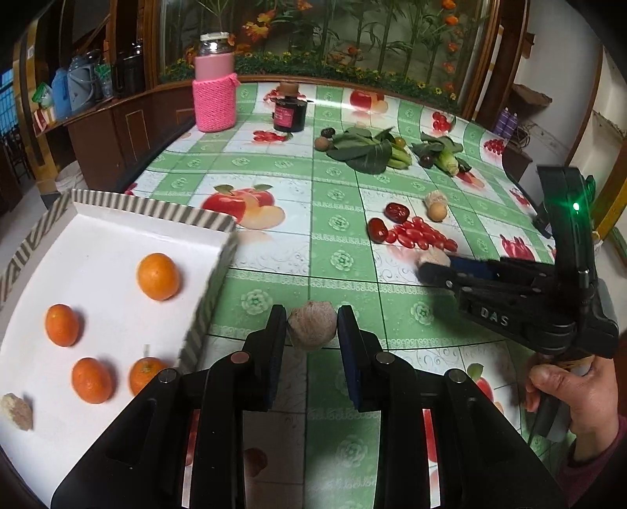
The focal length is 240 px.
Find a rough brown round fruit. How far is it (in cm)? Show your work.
Position in the image: (312, 328)
Edges: (312, 300), (312, 351)
Size in pixels = 351 - 300 = 51 px
Physical size: about 2.6 cm
Depth = focal length * physical size / size in pixels = 240 * 2.6 / 51 = 12.2 cm
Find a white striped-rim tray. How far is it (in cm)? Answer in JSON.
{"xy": [156, 213], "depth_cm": 17.8}
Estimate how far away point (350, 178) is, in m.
0.302
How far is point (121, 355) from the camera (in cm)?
11.8
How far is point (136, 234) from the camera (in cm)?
18.6
